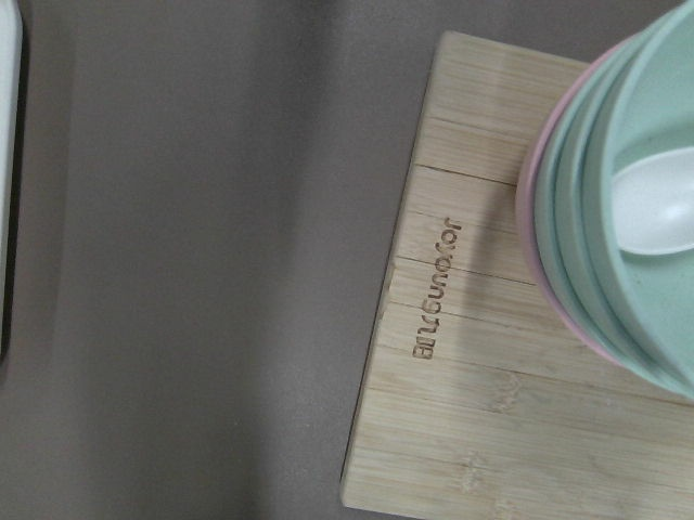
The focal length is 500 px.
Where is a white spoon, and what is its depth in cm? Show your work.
Pixel: (654, 189)
Edge pixels: (652, 155), (652, 255)
Apparent size = 255 - 155 = 100 px
True size ≈ 3.5 cm
Depth = focal length · true size / apparent size = 500 · 3.5 / 100 = 17.5 cm
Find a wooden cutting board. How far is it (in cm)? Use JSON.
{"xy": [490, 417], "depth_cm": 25.4}
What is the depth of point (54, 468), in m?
0.265
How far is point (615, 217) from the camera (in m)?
0.179
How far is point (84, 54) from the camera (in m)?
0.243
